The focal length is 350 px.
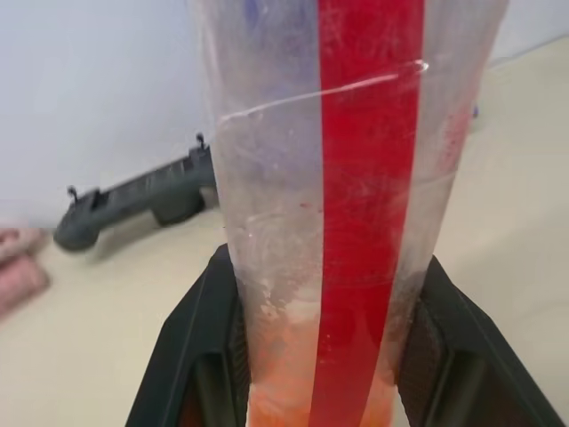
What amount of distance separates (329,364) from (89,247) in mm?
418

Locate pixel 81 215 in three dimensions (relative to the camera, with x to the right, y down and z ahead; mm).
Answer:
(-243, 2, 416)

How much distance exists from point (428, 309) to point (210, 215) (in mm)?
404

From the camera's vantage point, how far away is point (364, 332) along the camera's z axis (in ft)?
0.21

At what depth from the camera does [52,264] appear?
1.523 ft

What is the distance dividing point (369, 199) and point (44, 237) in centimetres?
59.6

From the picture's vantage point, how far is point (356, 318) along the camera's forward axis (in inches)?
2.51

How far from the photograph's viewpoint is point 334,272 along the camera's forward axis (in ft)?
0.20

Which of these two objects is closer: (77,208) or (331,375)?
(331,375)

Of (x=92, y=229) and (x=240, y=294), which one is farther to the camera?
(x=92, y=229)

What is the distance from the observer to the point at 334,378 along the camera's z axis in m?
0.07

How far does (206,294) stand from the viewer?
0.07 m

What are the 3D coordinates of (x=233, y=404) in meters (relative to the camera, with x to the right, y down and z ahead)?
(-0.010, 0.035, 0.064)

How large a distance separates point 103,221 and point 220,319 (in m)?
0.40

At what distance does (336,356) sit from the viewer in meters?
0.07

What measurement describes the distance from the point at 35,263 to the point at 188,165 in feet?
0.81

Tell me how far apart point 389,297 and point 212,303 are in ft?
0.11

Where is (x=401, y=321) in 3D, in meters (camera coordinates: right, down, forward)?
(0.022, 0.021, 0.067)

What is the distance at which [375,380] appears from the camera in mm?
72

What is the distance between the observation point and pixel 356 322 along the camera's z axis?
64mm
